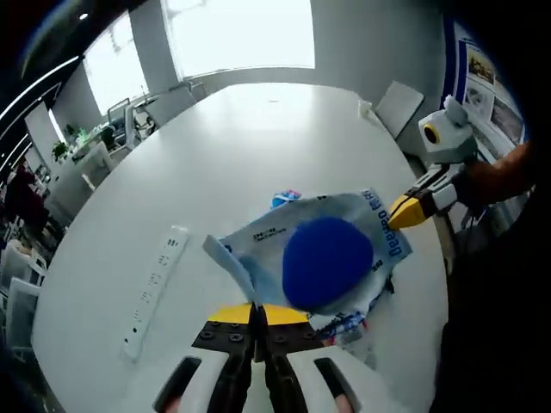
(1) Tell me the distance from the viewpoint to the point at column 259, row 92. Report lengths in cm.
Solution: 96.8 cm
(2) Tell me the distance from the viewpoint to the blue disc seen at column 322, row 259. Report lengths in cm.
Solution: 15.5 cm
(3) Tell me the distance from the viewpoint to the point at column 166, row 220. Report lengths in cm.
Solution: 39.8 cm
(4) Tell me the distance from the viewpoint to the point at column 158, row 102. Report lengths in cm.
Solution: 111.6 cm
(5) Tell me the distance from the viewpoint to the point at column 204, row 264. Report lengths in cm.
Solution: 32.0 cm
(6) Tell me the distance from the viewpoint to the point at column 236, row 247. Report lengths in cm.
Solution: 14.8 cm
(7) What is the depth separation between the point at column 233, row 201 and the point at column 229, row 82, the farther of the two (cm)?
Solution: 126.6 cm
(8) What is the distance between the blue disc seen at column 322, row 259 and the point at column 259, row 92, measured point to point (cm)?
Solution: 117.2 cm
